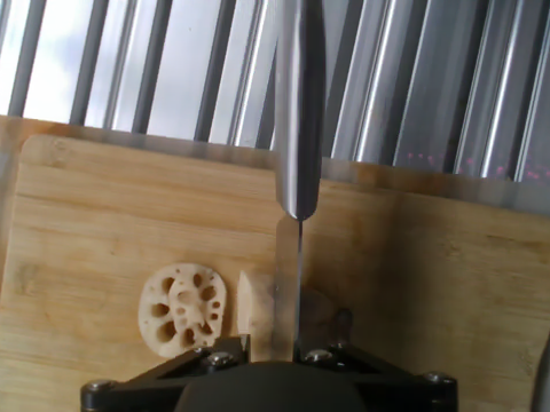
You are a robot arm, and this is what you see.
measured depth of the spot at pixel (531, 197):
0.33 meters
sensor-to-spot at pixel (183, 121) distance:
0.33 meters
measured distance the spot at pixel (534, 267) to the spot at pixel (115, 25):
0.30 meters
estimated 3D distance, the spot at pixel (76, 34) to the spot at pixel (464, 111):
0.25 meters
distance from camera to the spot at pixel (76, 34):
0.34 meters
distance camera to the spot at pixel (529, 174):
0.33 meters
